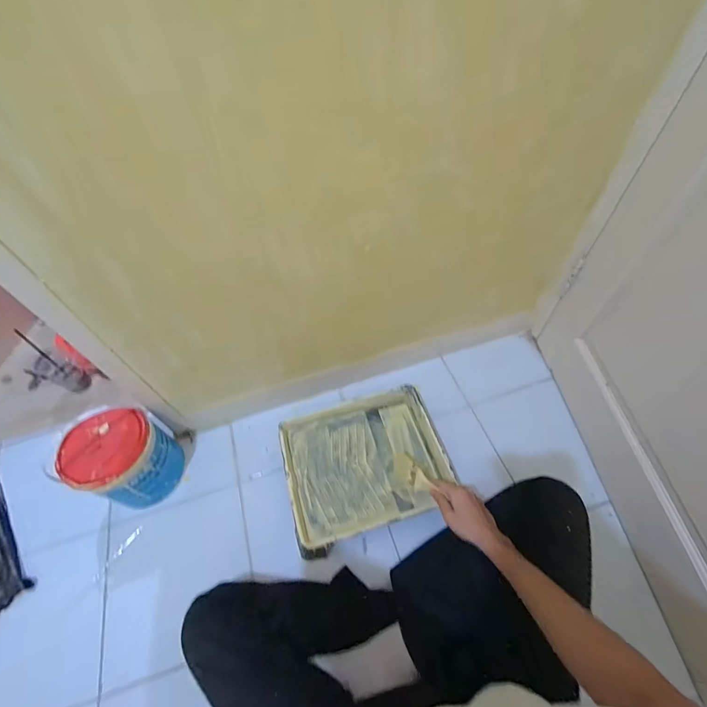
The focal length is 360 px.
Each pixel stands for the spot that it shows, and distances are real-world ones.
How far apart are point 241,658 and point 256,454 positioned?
38.5 centimetres

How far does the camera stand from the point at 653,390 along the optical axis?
2.095ft

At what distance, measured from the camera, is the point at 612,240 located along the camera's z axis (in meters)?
0.699

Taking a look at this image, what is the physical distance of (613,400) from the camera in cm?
74.4

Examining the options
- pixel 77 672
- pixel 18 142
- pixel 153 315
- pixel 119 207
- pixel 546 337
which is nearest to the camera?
pixel 18 142

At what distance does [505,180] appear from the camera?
0.596 metres

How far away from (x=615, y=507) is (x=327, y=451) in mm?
609

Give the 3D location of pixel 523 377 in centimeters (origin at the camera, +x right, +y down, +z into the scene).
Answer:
(44.5, 6.4, 97.0)

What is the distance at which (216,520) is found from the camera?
80.9 cm

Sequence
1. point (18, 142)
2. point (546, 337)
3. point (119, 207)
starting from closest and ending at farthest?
point (18, 142)
point (119, 207)
point (546, 337)

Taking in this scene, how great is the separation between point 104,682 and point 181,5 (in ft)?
3.378

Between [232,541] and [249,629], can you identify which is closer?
[249,629]

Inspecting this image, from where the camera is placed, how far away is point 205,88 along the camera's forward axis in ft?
1.260

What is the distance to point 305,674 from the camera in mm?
611

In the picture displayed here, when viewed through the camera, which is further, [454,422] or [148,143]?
[454,422]

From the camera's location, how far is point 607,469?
0.779 meters

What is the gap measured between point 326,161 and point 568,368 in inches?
28.55

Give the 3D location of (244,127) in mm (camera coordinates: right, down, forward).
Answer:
(-131, -269, 426)

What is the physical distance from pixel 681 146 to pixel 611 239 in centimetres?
17.9

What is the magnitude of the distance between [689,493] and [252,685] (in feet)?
2.507

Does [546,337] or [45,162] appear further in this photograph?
[546,337]

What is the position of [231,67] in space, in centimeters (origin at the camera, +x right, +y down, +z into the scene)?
(-12.9, -30.1, 37.6)

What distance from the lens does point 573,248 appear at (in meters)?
0.782
